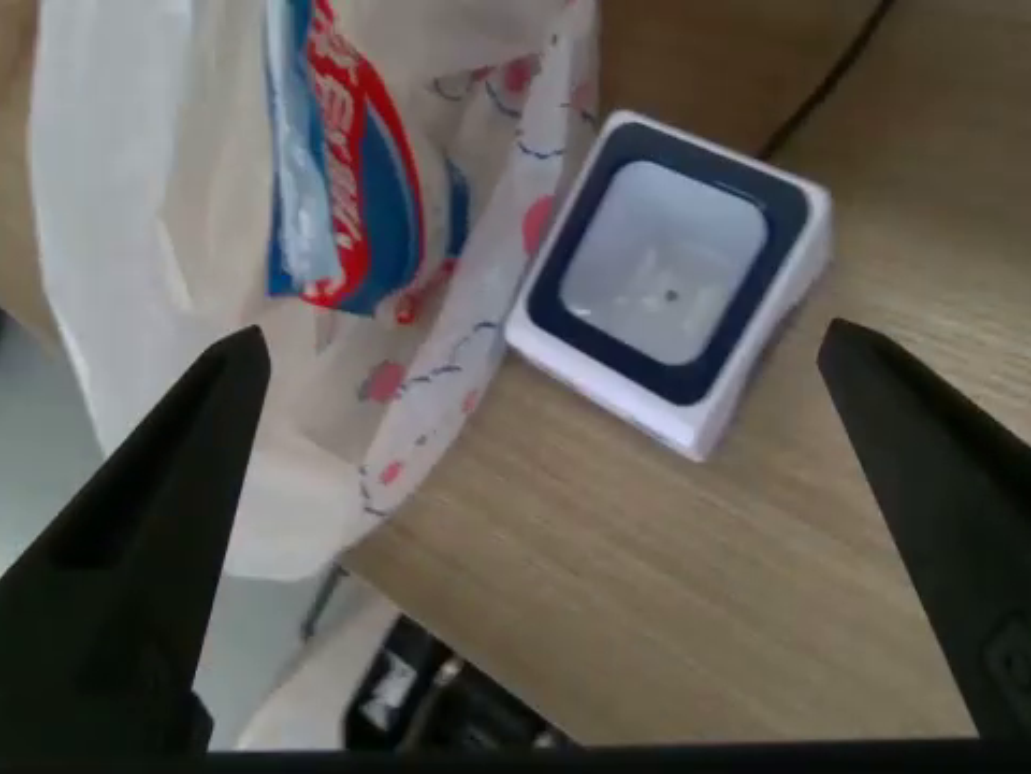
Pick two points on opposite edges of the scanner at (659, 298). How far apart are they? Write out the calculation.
True size ≈ 10.8 cm
Opposite edges: (602, 407), (737, 153)
Size in pixels = √((737 − 602)² + (407 − 153)²) = 288 px
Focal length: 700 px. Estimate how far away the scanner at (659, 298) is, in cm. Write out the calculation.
Distance = focal length × true size ÷ size in pixels = 700 × 10.8 ÷ 288 = 26.3 cm
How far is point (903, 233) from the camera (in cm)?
28.6
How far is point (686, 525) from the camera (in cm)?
30.0
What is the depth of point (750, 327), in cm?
25.5
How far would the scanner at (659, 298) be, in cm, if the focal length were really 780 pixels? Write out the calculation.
Distance = focal length × true size ÷ size in pixels = 780 × 10.8 ÷ 288 = 29.2 cm
